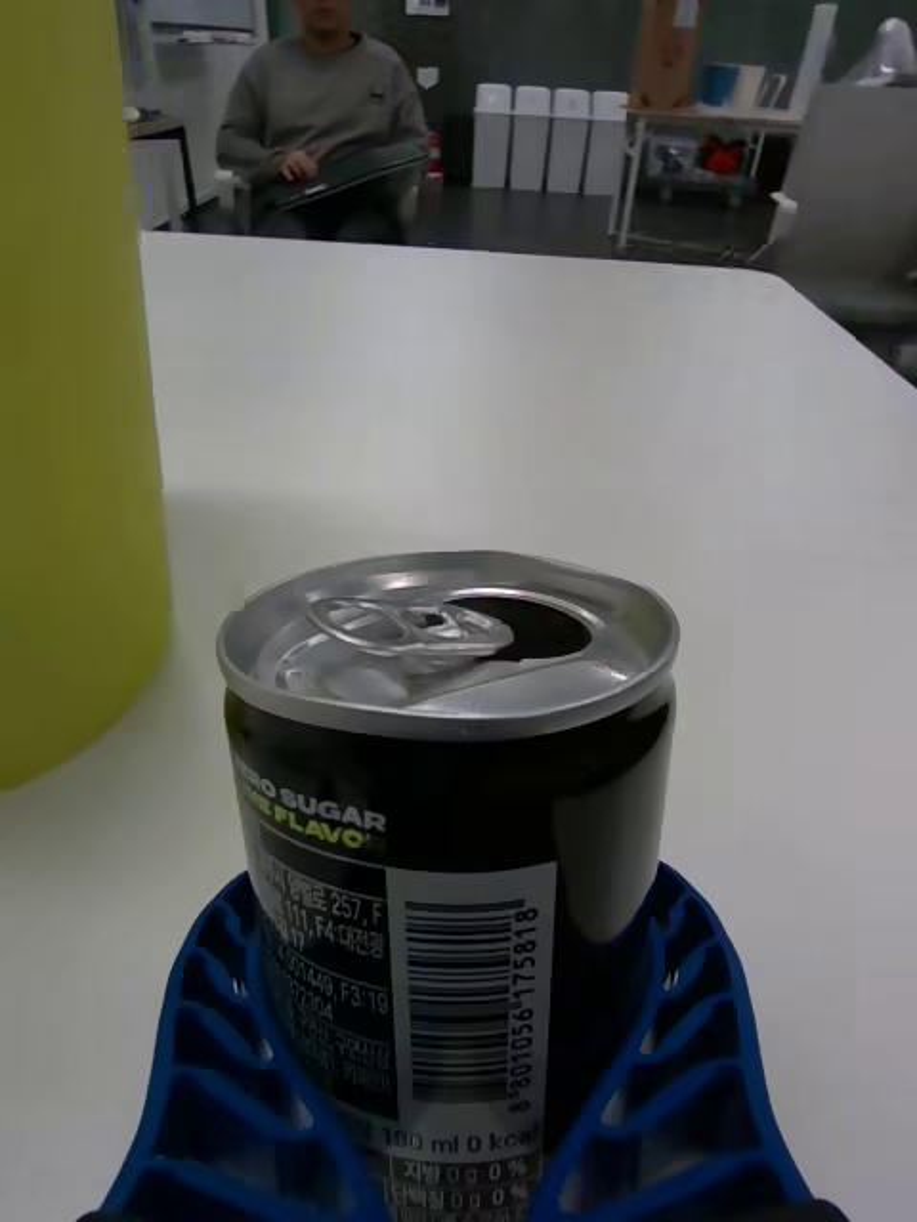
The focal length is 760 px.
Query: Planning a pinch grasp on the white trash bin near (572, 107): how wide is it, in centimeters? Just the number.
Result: 22.4
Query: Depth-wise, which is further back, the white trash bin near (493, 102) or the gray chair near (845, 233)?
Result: white trash bin
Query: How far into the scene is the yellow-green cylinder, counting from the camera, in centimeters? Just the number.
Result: 21.1
